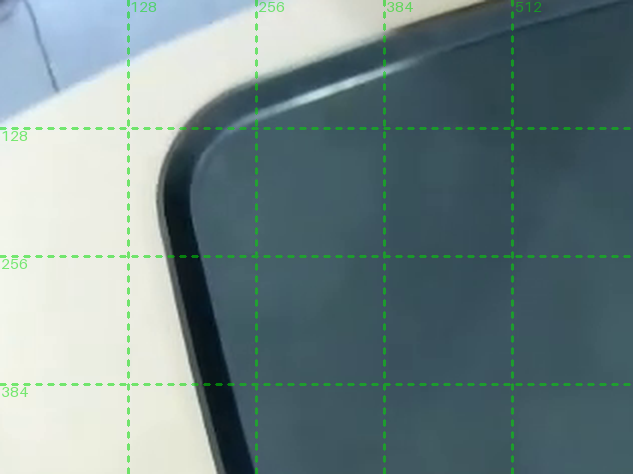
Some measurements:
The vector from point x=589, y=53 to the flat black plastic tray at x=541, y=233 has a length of 10.5 cm.
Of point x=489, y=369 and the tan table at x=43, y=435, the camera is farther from the tan table at x=43, y=435.
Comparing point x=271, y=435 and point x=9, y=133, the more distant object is point x=9, y=133.
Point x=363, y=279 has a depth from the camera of 34.4 cm.
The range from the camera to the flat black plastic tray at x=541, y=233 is 33.0 cm.
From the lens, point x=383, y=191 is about 35.6 cm away.
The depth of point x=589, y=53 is 35.4 cm.
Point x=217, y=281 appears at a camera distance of 36.3 cm.
